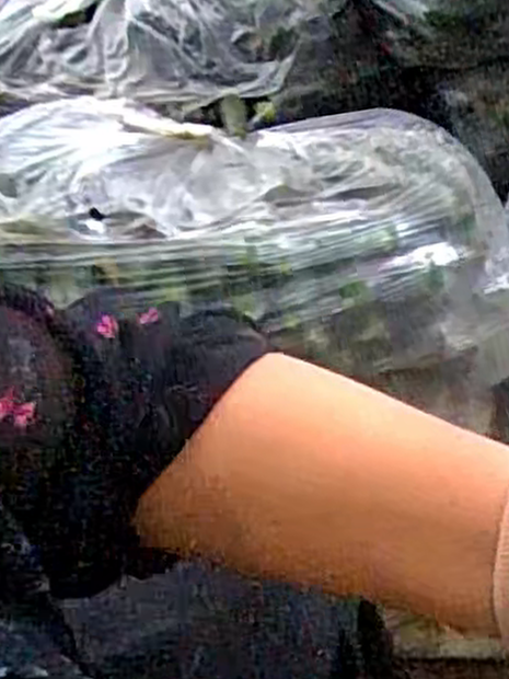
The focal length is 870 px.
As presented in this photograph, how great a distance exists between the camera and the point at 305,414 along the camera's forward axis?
1.089 ft

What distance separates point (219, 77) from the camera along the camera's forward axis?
87.3 centimetres

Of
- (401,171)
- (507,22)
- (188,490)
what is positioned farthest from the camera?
(507,22)

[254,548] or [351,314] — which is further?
[351,314]

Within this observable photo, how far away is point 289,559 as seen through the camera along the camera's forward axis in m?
0.33

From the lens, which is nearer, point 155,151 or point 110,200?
point 110,200

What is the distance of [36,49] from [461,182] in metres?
0.48

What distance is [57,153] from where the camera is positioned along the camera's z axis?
729 mm

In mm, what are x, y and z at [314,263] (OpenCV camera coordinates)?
(46, -59, 668)

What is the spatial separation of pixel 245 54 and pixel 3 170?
297mm

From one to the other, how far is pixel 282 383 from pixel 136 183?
1.315 feet

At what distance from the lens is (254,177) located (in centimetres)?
72.0

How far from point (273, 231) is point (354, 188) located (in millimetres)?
93

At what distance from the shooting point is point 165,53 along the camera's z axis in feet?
2.88

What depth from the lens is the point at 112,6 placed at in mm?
881

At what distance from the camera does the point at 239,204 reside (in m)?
0.69

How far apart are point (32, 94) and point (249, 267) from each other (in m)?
0.38

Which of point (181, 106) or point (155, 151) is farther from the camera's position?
point (181, 106)

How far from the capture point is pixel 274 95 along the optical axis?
85.7 centimetres

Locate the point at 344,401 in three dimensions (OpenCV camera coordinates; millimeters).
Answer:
(35, 24, 336)

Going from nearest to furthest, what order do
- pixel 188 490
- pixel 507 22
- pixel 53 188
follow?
pixel 188 490 < pixel 53 188 < pixel 507 22

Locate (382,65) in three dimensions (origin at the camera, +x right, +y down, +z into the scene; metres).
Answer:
(0.133, -0.286, 0.882)

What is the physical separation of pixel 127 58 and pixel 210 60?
0.09 m
